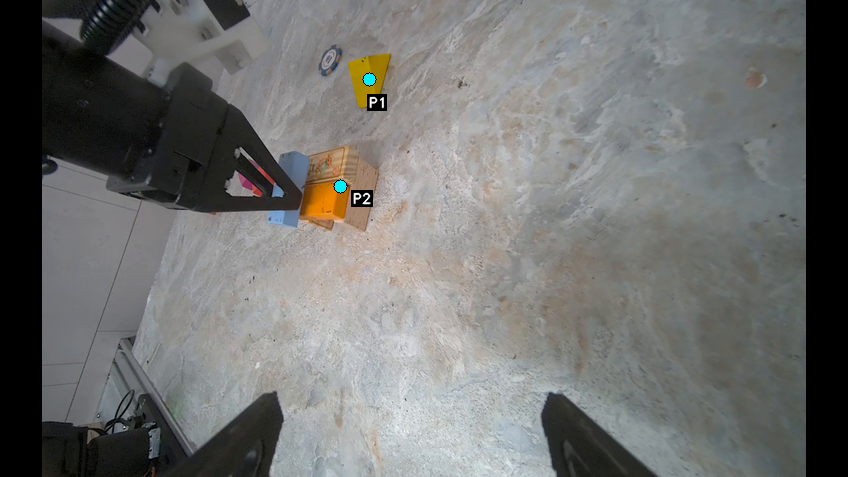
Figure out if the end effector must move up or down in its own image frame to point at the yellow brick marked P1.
Up, toward the yellow brick marked P1.

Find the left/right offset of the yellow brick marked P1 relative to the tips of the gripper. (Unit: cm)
About 3.9 cm left, I think.

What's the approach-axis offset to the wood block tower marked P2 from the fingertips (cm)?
The wood block tower marked P2 is 17.2 cm ahead.

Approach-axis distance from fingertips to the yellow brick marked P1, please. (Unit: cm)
Close to 26.8 cm.

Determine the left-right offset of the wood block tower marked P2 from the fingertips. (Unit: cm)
Should be 5.8 cm left.

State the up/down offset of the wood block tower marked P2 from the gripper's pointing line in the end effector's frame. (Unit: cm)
Roughly 3.3 cm up.

